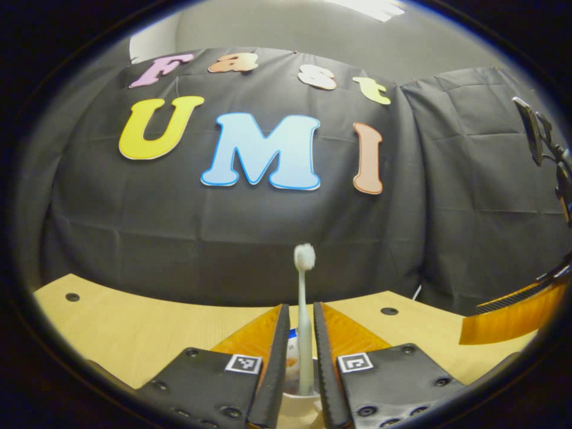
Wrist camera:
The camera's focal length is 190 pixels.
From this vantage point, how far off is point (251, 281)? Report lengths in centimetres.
Approximately 59.0 centimetres.
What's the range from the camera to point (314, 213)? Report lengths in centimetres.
67.1 centimetres, roughly.
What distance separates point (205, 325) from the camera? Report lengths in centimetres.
Close to 35.8 centimetres.
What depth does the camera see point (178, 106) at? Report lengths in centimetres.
Point (178, 106) sits about 59.2 centimetres away.
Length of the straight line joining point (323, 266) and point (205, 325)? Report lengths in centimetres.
~45.9 centimetres
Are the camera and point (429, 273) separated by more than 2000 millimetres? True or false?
false
